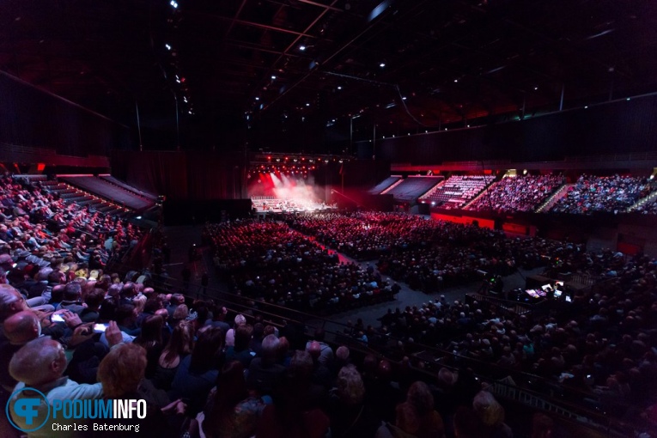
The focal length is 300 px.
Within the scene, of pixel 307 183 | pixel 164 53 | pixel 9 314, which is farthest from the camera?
pixel 307 183

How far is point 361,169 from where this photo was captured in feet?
111

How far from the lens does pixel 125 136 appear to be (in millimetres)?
25188

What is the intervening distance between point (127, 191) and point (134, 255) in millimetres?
12918

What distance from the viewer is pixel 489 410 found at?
2.21 meters

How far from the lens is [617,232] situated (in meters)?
15.2

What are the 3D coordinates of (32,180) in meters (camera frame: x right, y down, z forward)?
(-13.20, -1.70, 13.45)

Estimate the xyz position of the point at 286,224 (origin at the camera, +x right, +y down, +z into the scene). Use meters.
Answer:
(-3.03, 0.40, 21.72)

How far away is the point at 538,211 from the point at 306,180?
74.6ft

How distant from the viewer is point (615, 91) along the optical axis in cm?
1902

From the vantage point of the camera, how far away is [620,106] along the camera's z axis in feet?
59.7

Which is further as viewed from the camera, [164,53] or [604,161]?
[604,161]

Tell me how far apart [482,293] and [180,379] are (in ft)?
36.5

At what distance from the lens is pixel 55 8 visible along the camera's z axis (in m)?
9.73

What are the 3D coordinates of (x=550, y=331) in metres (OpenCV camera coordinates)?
(4.88, 2.47, 6.64)

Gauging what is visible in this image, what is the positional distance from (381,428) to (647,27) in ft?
63.0

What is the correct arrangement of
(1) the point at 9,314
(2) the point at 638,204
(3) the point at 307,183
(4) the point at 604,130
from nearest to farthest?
(1) the point at 9,314
(2) the point at 638,204
(4) the point at 604,130
(3) the point at 307,183

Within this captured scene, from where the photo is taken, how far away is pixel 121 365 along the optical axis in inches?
67.5

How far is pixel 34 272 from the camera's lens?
492 centimetres

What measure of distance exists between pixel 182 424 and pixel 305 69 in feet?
62.1

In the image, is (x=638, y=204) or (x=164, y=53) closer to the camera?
(x=164, y=53)

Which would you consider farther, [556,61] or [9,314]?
[556,61]

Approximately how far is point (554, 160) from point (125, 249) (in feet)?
87.4
